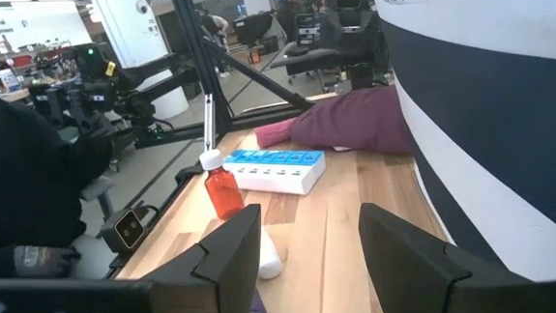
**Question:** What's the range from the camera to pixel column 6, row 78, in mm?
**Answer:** 2841 millimetres

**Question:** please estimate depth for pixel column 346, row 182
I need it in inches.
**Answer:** 18.6 inches

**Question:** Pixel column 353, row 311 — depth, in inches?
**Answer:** 11.1 inches

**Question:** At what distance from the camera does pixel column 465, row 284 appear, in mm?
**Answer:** 55 millimetres

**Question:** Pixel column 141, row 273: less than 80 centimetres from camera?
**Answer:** yes

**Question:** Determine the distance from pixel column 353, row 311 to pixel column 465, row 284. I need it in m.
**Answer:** 0.258 metres

